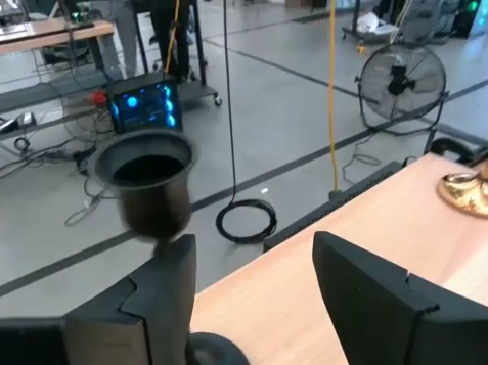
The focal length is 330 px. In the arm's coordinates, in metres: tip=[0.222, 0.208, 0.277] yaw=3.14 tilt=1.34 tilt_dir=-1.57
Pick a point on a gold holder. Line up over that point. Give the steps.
Gold holder: at (472, 191)
Spot straight below the gripper: below the image
Gap right in the image ~ 0.226 m
Gap up in the image ~ 0.177 m
Image right, in the arm's axes = (cos(yaw), sin(yaw)) = (cos(3.14), sin(3.14)) = (-1.000, 0.002)
Image up, in the arm's axes = (-sin(yaw), cos(yaw)) = (-0.002, -1.000)
Move = gap right * image right + gap up * image up = 0.226 * (-1.000, 0.002) + 0.177 * (-0.002, -1.000) = (-0.226, -0.177) m
Goal = tip + move = (0.222, 0.208) + (-0.226, -0.177) = (-0.004, 0.031) m
Length of the move = sqrt((-0.226)**2 + (-0.177)**2) = 0.287 m
Lined up to begin with (within 0.02 m)? 0.287 >= 0.02, so no
